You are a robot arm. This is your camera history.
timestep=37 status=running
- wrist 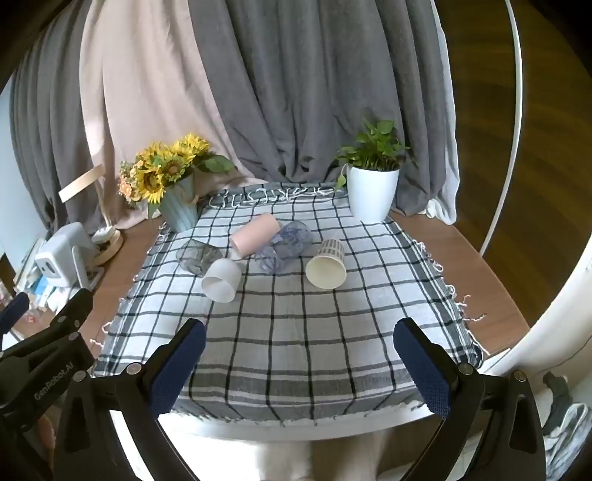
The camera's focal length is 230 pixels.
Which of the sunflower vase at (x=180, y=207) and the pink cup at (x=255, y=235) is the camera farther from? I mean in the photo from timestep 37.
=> Of the sunflower vase at (x=180, y=207) and the pink cup at (x=255, y=235), the camera is farther from the sunflower vase.
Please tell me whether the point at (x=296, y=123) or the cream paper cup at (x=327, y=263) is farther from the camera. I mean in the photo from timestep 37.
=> Out of the point at (x=296, y=123) and the cream paper cup at (x=327, y=263), the one further from the camera is the point at (x=296, y=123).
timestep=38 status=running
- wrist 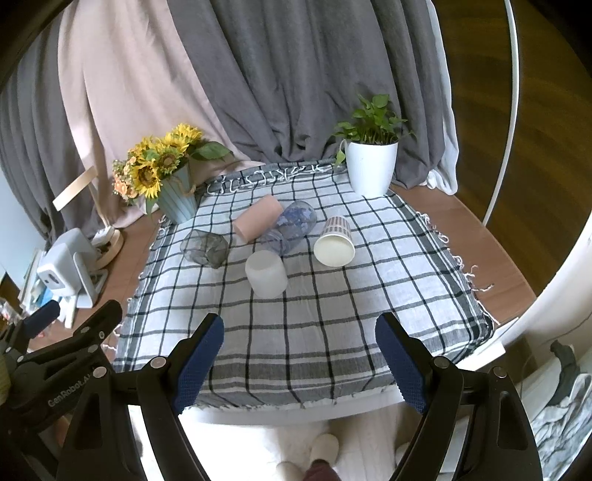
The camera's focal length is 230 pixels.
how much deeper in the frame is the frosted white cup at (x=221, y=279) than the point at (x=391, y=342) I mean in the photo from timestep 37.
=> The frosted white cup at (x=221, y=279) is more remote from the camera than the point at (x=391, y=342) by 6.6 cm.
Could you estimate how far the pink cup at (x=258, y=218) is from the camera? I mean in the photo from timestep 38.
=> The range from the camera to the pink cup at (x=258, y=218) is 48.5 cm.
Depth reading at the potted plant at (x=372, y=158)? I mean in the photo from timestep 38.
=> The potted plant at (x=372, y=158) lies at roughly 49.3 cm from the camera.
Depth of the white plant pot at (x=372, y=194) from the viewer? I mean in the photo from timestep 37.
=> Seen from the camera, the white plant pot at (x=372, y=194) lies at a depth of 53.7 cm.
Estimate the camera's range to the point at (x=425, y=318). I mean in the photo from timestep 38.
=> The depth of the point at (x=425, y=318) is 32.3 cm.
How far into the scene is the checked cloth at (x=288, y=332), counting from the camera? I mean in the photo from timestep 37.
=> The checked cloth at (x=288, y=332) has a depth from the camera of 35.9 cm.
